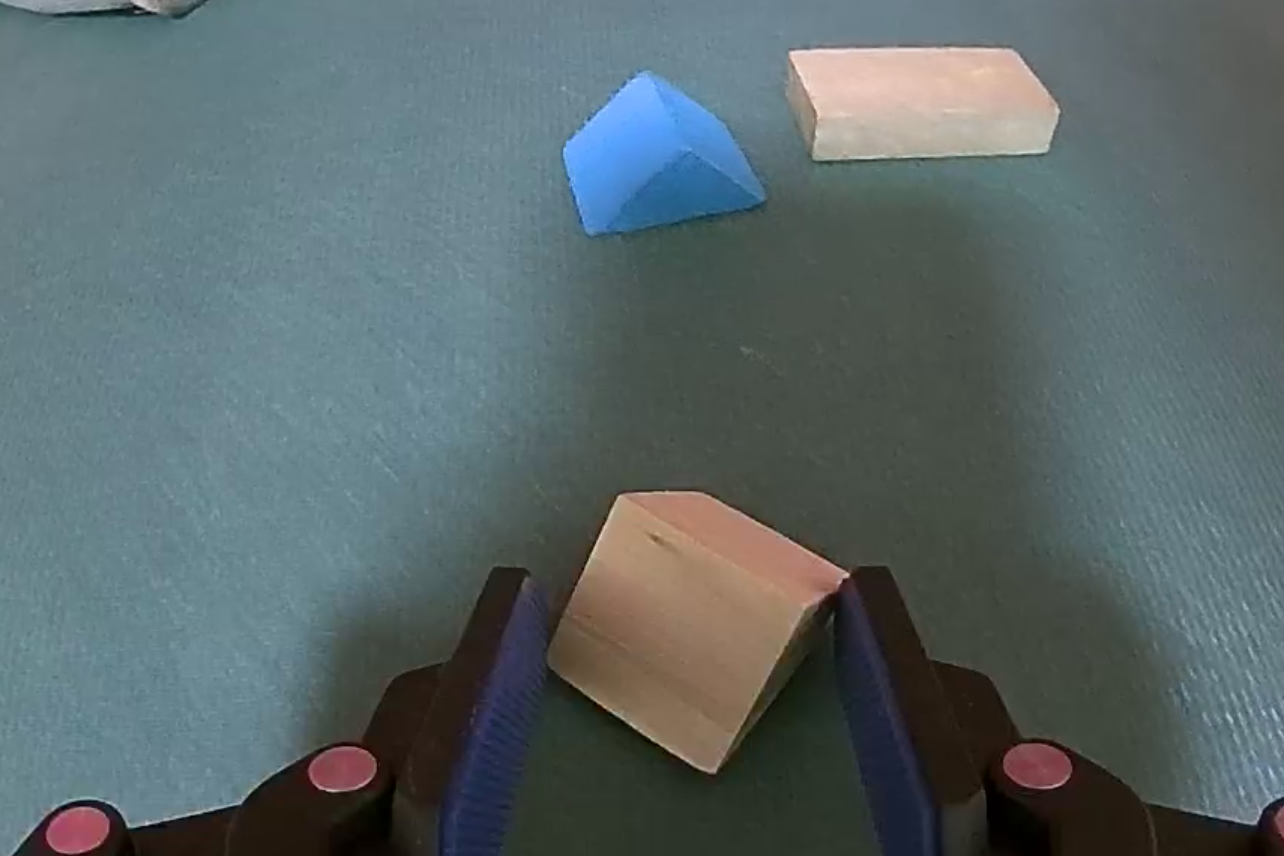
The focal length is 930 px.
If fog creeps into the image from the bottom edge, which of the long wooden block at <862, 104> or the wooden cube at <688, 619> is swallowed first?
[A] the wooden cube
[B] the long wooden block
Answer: [A]
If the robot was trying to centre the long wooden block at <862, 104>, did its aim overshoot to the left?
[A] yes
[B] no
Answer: [A]
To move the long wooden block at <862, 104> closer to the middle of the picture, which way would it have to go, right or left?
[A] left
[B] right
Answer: [A]
